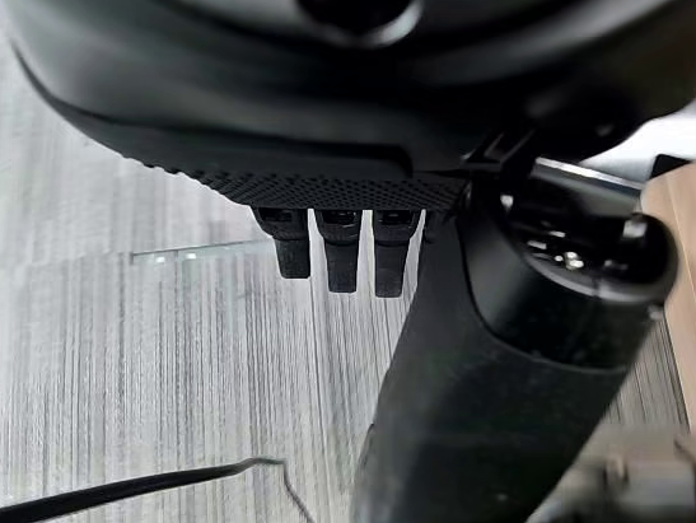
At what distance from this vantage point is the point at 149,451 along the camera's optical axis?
529 mm

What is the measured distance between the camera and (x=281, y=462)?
50.2 centimetres

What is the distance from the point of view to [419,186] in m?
0.066

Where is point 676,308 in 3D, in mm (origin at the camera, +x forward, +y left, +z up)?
(443, -401, -57)

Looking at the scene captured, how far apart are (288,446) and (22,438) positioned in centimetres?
37.6

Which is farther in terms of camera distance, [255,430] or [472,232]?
[255,430]

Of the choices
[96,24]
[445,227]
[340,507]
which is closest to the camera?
[96,24]

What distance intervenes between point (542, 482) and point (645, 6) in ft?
0.242

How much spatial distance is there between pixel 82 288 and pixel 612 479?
66.6 centimetres

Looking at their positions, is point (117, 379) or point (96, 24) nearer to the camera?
point (96, 24)

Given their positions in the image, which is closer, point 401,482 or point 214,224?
point 401,482

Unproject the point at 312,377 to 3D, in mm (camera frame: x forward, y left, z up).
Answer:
(522, 48, -158)

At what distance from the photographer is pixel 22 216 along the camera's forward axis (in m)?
0.630

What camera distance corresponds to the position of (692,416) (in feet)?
1.354

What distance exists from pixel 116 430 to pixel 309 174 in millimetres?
617

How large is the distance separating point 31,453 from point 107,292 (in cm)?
24.0

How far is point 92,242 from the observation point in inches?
23.85

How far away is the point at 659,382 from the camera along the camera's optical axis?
1.448 feet

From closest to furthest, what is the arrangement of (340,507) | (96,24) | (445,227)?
(96,24), (445,227), (340,507)

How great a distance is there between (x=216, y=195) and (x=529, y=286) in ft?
1.962

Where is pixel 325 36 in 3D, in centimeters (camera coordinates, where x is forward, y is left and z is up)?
(4.4, 0.2, 2.5)

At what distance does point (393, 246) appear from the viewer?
0.421 feet

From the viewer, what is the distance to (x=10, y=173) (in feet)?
2.135
